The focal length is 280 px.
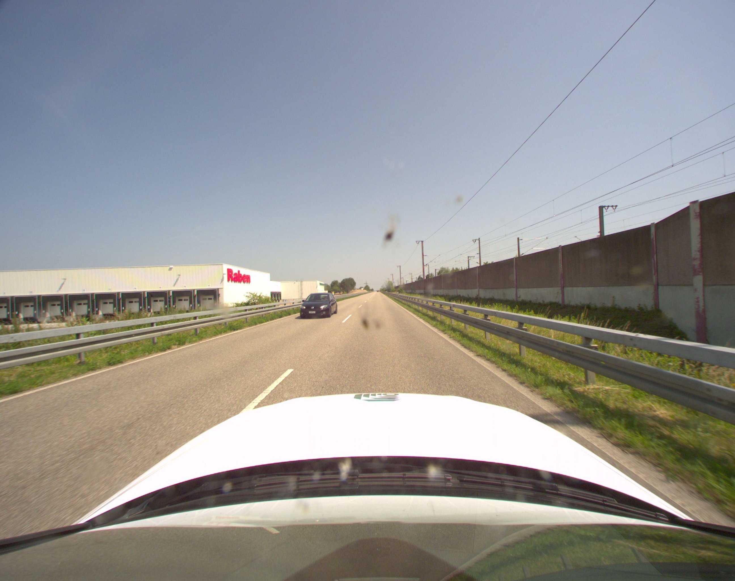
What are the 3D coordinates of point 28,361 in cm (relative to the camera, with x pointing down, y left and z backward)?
(132, 637, -509)

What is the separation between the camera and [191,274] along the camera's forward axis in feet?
152

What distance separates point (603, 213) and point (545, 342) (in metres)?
51.3

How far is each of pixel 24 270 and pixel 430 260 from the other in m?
70.9

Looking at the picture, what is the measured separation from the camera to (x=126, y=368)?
5.77 metres

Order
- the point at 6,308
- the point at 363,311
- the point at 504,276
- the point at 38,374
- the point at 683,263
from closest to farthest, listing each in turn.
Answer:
the point at 38,374 → the point at 683,263 → the point at 363,311 → the point at 504,276 → the point at 6,308

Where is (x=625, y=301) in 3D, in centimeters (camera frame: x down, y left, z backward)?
(52, -1032, -1124)

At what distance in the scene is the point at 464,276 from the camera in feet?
105

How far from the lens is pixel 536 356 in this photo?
19.9ft

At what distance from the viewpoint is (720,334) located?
6.95m

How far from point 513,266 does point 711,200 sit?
13342 mm

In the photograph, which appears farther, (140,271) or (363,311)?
(140,271)

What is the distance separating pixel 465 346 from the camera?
7.15 m

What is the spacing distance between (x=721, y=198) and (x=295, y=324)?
47.0 feet

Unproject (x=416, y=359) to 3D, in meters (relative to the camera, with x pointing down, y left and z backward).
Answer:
(1.54, -0.98, -6.05)

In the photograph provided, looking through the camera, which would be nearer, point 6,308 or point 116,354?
point 116,354

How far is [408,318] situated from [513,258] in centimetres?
1064

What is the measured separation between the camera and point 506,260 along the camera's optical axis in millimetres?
21385

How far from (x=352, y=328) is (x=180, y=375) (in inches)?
262

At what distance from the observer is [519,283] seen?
19.6m

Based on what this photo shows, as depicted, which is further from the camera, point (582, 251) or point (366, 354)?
point (582, 251)

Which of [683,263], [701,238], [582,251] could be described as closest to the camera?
[701,238]

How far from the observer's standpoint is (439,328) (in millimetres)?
10387
